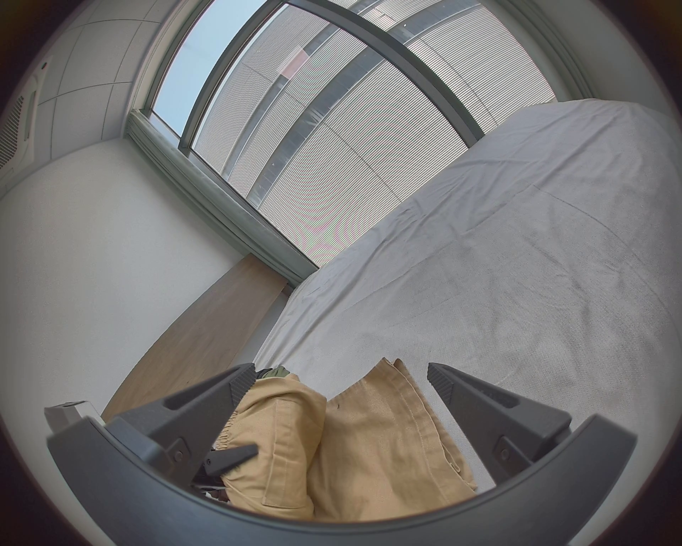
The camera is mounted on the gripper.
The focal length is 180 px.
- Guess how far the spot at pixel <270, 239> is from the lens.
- 50.2 in, roughly.
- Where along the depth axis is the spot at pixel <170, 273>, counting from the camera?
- Close to 35.9 in.
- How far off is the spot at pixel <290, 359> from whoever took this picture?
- Roughly 23.8 in.
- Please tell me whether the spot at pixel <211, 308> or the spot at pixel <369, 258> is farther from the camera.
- The spot at pixel <211, 308> lies farther out.
